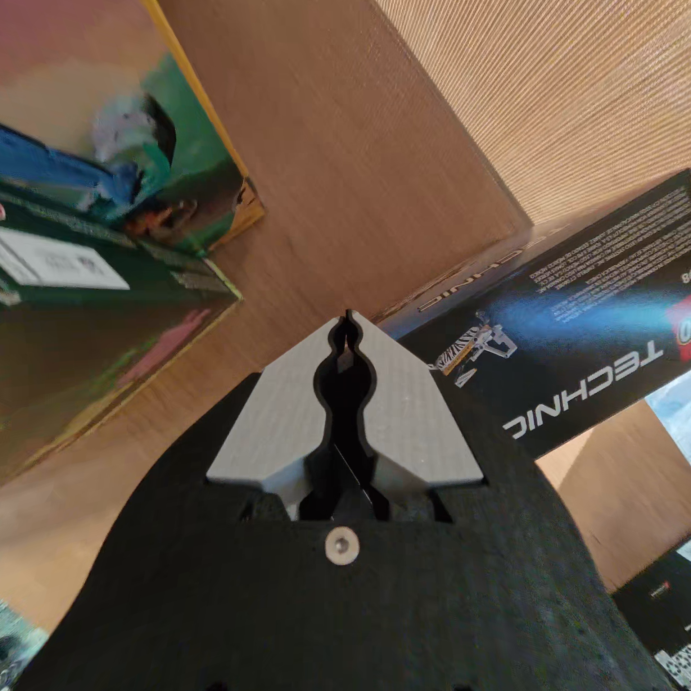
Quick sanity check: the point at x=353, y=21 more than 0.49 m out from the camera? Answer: No
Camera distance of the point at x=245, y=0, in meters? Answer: 0.226 m
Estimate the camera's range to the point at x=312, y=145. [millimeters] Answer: 245 mm
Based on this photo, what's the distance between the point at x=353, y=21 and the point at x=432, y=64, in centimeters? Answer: 7.3 cm
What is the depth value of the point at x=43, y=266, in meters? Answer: 0.071 m
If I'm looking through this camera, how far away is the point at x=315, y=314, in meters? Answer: 0.264 m
